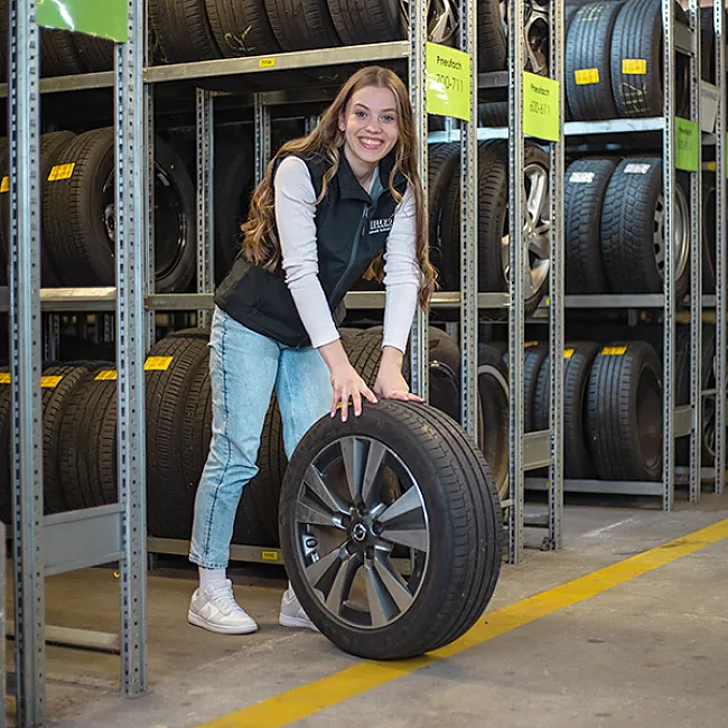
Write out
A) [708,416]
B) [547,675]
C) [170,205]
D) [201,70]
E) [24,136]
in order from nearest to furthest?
1. [24,136]
2. [547,675]
3. [201,70]
4. [170,205]
5. [708,416]

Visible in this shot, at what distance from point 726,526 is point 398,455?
341 centimetres

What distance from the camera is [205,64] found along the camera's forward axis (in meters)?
5.58

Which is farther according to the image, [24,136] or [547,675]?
[547,675]

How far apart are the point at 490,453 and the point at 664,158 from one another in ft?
6.98

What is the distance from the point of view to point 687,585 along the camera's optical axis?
17.6ft

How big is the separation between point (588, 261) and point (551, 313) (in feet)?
4.83

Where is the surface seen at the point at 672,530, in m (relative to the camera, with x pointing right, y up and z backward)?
(1.57, -0.85, -6.82)

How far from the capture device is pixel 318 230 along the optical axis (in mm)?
4266

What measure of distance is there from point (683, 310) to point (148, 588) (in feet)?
14.0

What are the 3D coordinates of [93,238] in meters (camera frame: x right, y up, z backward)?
(-1.20, 0.56, -5.96)

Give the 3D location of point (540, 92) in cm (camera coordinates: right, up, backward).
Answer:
(80, 123, -605)

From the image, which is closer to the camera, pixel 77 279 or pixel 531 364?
pixel 77 279

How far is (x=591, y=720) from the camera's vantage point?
11.6 ft

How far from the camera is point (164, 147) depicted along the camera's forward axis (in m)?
6.62

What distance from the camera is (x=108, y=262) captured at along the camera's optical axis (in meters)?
6.08

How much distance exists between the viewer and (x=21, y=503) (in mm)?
3385

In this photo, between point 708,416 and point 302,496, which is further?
point 708,416

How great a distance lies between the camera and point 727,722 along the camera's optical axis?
3529 millimetres

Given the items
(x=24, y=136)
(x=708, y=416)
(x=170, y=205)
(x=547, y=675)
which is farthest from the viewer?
(x=708, y=416)

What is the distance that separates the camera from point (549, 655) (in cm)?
422

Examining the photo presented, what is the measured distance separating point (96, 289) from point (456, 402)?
2290 millimetres

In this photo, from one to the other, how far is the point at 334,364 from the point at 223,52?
228cm
